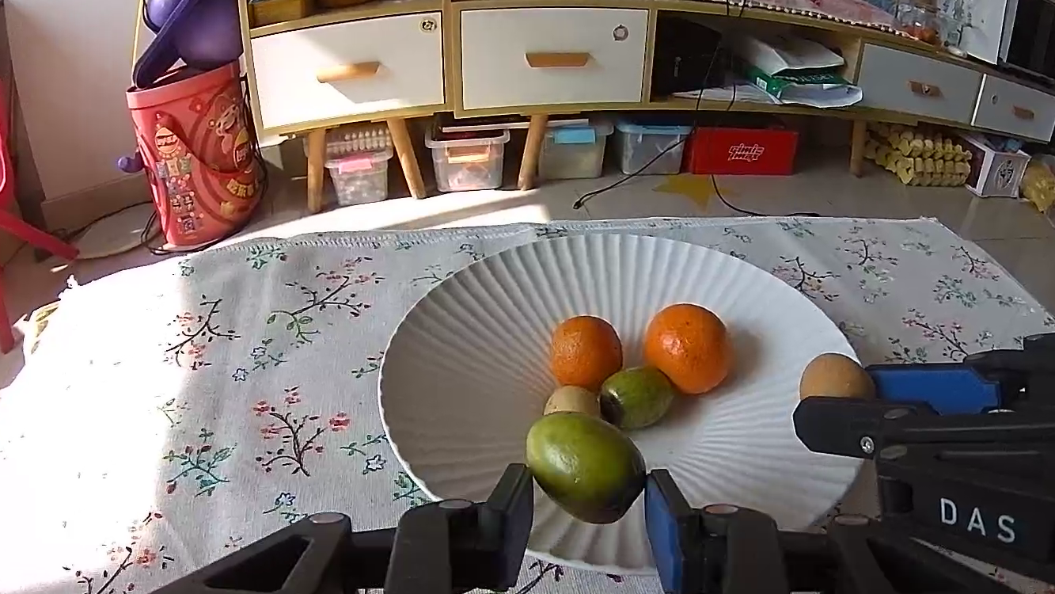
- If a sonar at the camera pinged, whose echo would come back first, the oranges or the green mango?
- The green mango.
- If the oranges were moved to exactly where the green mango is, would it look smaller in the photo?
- No.
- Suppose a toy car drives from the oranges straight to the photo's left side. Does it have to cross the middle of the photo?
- Yes.
